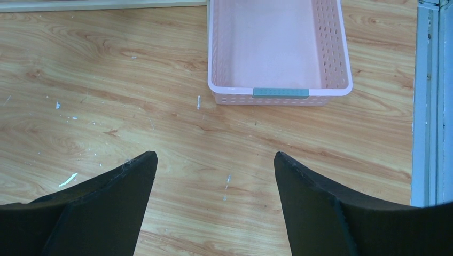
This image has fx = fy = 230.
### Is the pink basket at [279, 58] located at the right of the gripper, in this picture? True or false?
true

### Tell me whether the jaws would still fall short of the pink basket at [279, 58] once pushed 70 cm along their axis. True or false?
false

